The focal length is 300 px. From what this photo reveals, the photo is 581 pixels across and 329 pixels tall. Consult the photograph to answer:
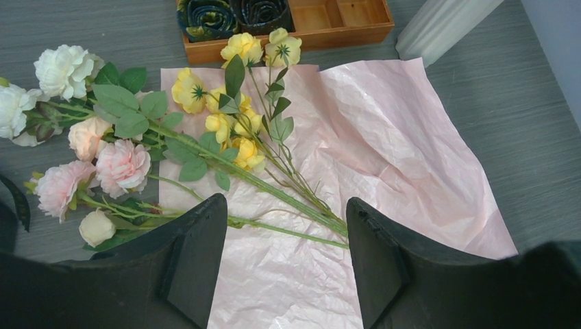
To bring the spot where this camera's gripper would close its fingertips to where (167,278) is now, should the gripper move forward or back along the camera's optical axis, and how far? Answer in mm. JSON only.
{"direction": "back", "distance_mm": 72}

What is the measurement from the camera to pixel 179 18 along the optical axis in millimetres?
424

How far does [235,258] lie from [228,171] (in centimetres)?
12.1

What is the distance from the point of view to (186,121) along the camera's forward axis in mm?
445

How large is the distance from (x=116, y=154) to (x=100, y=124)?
54 millimetres

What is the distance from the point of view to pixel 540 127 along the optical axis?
1.850 feet

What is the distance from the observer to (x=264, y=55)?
1.585 feet

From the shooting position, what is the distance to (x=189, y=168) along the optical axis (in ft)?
1.348

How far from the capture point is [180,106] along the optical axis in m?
0.440

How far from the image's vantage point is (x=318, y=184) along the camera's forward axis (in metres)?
0.458

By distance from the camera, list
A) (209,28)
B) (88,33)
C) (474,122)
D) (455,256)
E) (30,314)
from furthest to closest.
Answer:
(474,122) > (88,33) > (209,28) > (455,256) > (30,314)

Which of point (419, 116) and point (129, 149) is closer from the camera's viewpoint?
point (129, 149)

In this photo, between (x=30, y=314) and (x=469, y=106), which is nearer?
(x=30, y=314)

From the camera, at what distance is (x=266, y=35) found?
45.3 cm

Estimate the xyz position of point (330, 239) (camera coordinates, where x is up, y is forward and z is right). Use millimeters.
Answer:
(-109, 441, 60)

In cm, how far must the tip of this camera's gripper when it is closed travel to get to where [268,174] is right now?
30.0

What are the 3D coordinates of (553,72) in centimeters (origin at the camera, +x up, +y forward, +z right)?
(19.4, 60.8, 54.8)

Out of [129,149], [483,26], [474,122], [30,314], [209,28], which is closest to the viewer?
[30,314]

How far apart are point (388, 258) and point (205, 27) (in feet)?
1.389

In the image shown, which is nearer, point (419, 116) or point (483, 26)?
point (419, 116)

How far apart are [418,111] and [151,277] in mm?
467

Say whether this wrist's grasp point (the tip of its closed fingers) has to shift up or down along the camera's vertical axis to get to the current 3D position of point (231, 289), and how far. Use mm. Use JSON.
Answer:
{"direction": "down", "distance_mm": 147}

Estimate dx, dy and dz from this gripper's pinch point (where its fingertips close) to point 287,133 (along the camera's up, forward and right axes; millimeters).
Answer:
(66, 279, -1)

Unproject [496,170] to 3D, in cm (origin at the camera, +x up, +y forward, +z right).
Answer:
(-0.7, 52.5, 36.9)

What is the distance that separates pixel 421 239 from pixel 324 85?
0.356 m

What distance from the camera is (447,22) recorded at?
17.24 inches

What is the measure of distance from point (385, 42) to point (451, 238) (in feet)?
1.193
